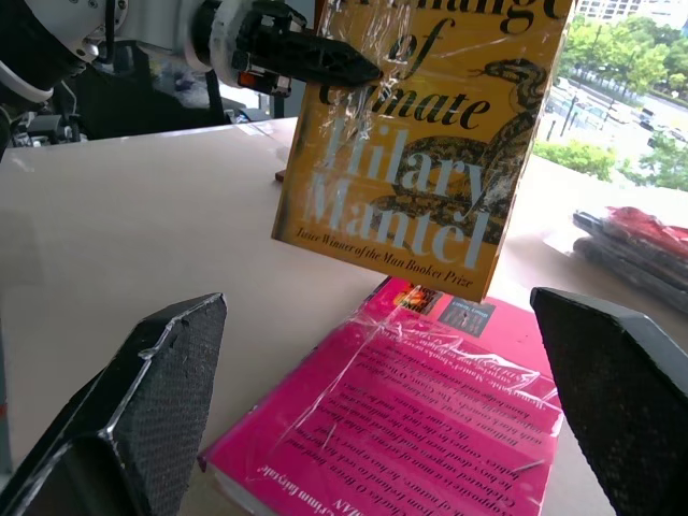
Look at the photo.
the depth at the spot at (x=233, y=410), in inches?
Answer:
Approximately 10.0 inches.
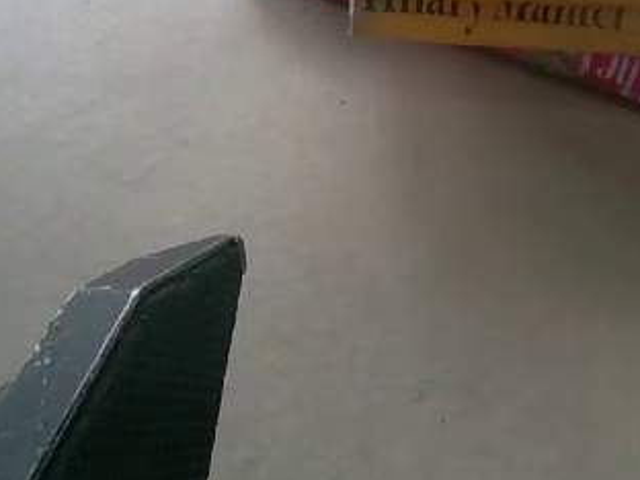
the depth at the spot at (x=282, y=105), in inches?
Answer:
Approximately 7.3 inches.
